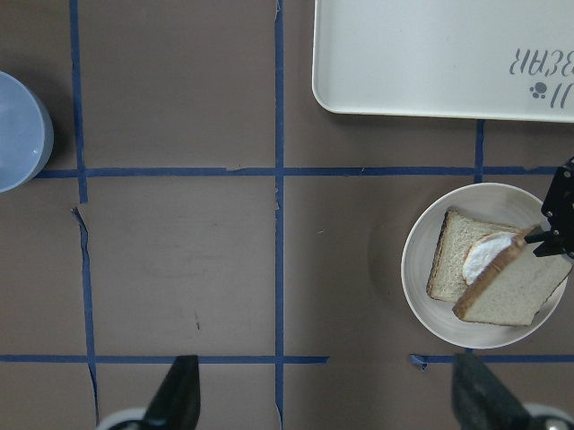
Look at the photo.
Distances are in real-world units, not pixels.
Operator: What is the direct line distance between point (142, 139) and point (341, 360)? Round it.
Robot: 37 cm
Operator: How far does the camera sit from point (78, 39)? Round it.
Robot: 49 cm
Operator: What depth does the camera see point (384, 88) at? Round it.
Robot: 49 cm
